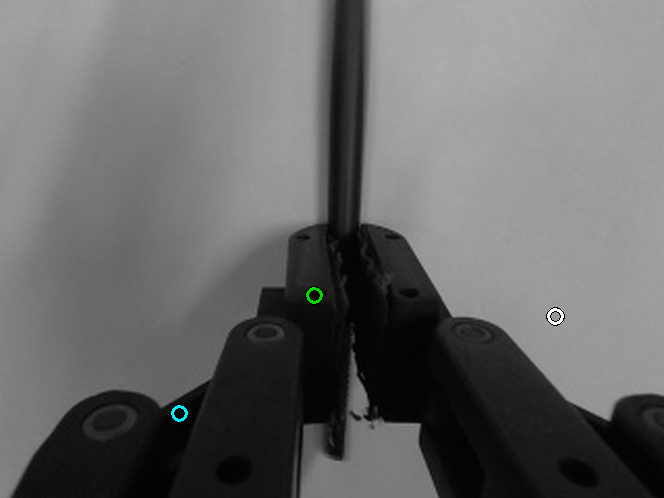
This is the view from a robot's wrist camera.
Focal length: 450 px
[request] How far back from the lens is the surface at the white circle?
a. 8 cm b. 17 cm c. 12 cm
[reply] c.
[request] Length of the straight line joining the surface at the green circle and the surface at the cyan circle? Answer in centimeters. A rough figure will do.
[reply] 3 cm
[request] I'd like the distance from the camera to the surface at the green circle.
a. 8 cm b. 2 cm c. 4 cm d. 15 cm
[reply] a.
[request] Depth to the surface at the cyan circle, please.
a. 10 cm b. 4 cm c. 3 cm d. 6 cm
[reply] d.
